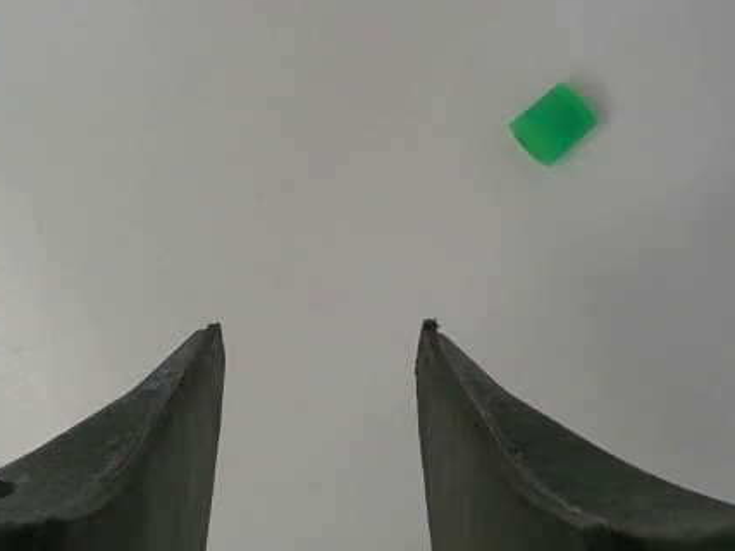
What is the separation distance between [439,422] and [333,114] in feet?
0.825

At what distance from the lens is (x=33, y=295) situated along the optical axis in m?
0.338

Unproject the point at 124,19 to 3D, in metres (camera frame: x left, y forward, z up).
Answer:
(0.120, 0.355, 0.126)

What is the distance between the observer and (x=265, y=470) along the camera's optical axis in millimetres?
328

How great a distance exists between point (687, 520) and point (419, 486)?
0.888 ft

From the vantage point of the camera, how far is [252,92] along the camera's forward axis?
350mm

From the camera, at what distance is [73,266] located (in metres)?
0.340

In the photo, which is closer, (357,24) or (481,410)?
(481,410)

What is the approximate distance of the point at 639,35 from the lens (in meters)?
0.353

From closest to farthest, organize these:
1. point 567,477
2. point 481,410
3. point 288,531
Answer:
point 567,477, point 481,410, point 288,531

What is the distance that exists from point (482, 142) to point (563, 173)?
4.0 centimetres

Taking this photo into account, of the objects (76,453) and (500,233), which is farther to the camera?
(500,233)

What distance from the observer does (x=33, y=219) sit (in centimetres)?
34.3

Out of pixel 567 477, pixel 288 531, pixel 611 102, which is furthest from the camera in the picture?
pixel 611 102

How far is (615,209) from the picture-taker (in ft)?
1.125

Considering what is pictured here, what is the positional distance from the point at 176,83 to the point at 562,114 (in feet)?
0.594

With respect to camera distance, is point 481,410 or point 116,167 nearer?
point 481,410

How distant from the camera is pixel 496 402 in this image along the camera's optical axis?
0.108 m

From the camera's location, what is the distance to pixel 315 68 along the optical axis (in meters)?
0.352

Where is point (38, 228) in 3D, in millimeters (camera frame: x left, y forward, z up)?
(156, 342, 22)

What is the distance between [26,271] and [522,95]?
0.246 m

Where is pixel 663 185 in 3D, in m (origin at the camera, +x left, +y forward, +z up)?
(-0.134, 0.344, 0.041)

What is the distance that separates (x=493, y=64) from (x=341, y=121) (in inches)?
3.01
